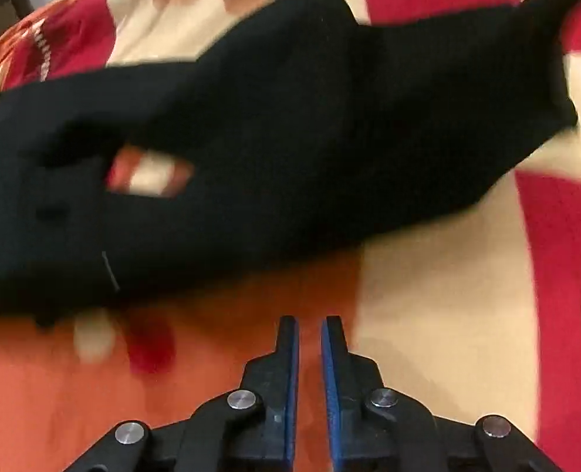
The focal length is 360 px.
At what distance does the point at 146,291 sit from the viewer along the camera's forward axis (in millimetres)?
157

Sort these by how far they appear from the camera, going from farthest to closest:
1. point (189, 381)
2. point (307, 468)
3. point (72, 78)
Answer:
point (72, 78), point (189, 381), point (307, 468)

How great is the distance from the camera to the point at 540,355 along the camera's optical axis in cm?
11.9

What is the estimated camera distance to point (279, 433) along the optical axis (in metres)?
0.072

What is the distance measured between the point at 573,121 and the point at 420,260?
137 millimetres

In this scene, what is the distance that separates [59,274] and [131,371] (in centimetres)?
6.3

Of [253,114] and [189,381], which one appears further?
[253,114]

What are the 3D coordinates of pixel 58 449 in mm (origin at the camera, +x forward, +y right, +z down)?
(125, -112, 102)

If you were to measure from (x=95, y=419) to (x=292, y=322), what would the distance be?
0.349 feet

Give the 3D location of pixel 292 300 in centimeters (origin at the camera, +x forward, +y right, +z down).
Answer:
(15.1, 0.1, 2.7)

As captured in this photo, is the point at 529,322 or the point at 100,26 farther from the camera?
the point at 100,26

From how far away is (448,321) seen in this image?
0.445ft

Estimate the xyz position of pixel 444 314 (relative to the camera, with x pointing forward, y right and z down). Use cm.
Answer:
(13.7, 6.3, 3.3)

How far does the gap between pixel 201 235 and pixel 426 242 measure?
0.099 metres

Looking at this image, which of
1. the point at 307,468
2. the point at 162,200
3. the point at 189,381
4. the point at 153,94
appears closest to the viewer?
the point at 307,468

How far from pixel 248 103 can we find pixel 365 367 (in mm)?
141

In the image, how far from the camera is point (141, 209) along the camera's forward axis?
170 millimetres

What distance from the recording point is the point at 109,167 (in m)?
0.213

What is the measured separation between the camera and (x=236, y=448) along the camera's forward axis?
0.068 m

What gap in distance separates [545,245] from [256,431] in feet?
0.505

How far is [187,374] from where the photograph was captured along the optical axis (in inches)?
5.49

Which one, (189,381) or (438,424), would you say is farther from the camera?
(189,381)

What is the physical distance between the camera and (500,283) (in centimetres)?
13.9
